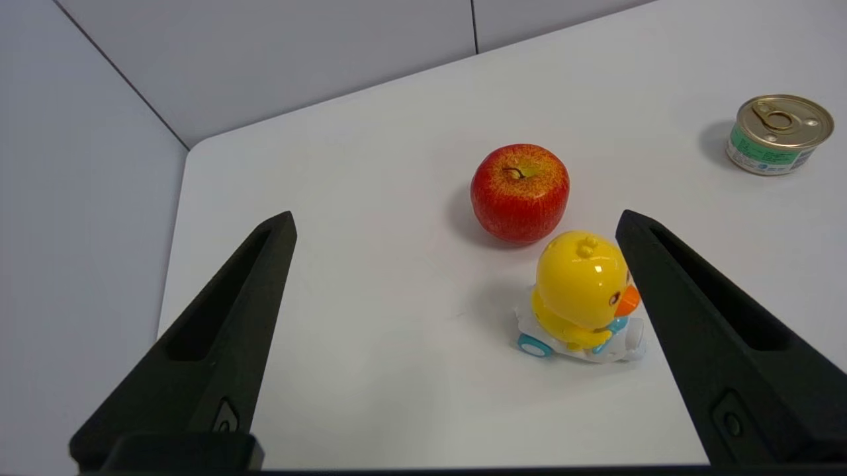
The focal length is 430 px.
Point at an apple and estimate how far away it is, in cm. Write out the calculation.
Location: (521, 180)
Endpoints: (503, 239), (535, 144)
Size in the image = √((535 - 503)² + (239 - 144)²) = 100 px
Actual size ≈ 8.2 cm
Depth = focal length · actual size / size in the image = 430 · 8.2 / 100 = 35.3 cm
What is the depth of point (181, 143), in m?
0.563
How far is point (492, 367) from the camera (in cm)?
32.6
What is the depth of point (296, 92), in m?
0.551
